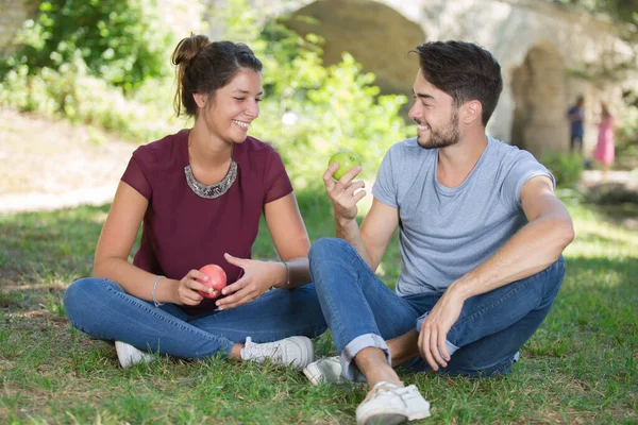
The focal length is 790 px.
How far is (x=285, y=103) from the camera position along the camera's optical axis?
1038 cm

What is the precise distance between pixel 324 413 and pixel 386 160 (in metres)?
1.15

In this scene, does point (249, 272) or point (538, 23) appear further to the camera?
point (538, 23)

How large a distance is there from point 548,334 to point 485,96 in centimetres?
153

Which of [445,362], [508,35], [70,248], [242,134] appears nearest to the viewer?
[445,362]

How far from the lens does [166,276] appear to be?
3.38 m

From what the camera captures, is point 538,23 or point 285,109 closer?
point 285,109

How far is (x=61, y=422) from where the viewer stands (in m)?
2.40

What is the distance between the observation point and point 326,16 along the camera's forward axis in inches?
565

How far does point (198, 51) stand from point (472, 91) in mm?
1172

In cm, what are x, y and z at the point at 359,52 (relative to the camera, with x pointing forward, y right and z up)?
(1563, 81, 316)

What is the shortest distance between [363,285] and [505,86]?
13290 millimetres

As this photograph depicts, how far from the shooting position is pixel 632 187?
1430 cm

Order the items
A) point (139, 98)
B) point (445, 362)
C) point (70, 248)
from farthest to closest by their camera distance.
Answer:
point (139, 98), point (70, 248), point (445, 362)

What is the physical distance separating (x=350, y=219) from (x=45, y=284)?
7.64ft

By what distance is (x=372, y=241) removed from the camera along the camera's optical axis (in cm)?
333

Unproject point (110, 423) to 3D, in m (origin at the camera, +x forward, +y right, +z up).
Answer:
(2.36, -0.62, -0.63)

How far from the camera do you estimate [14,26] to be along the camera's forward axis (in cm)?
1212

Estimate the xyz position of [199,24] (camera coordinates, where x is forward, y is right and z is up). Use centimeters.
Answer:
(1246, -188, 295)

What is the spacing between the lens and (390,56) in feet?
50.2

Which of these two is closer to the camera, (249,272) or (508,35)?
(249,272)

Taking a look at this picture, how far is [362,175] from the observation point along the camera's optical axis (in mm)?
9797

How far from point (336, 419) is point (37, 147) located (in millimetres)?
8361
